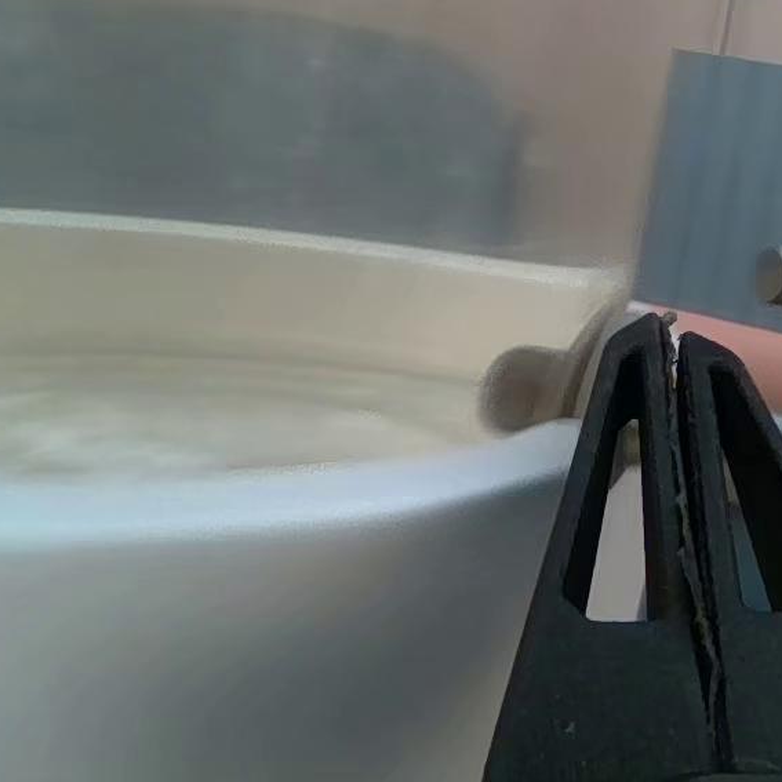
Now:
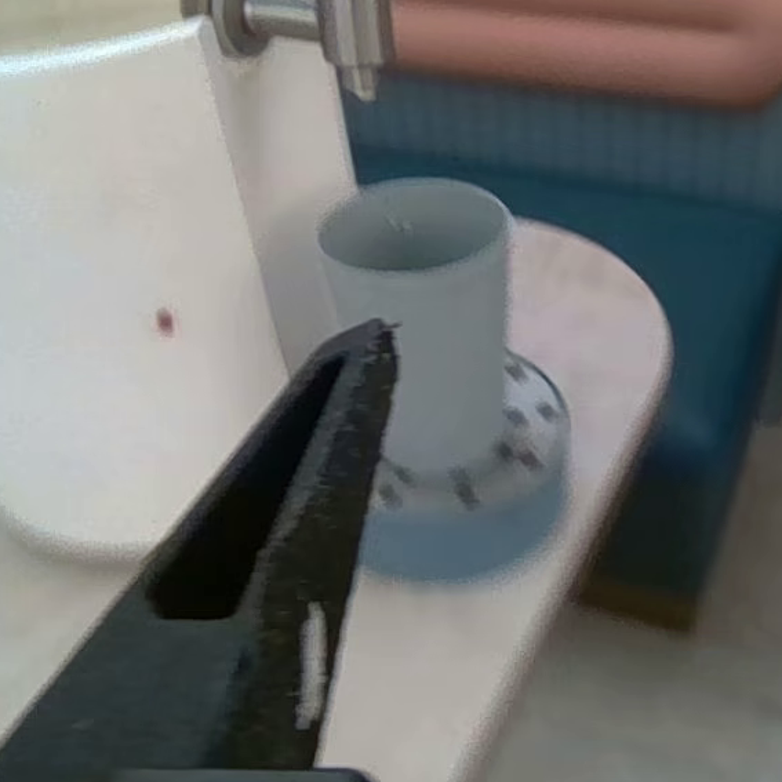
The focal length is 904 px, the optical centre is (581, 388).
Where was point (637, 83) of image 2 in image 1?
hidden
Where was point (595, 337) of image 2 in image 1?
out of view
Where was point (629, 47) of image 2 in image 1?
hidden
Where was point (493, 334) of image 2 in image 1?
out of view
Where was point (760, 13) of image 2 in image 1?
out of view
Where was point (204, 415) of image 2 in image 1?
out of view
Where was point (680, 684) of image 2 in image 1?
out of view
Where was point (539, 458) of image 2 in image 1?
out of view
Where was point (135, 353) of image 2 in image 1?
out of view
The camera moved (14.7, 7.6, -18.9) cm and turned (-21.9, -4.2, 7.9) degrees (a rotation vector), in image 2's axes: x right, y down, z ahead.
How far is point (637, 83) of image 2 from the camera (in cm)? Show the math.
Same point in image 1: hidden, so can't triangulate
Depth ≈ 128.7 cm
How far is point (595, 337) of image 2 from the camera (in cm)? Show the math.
Same point in image 1: out of view, so can't triangulate
Depth ≈ 61.2 cm
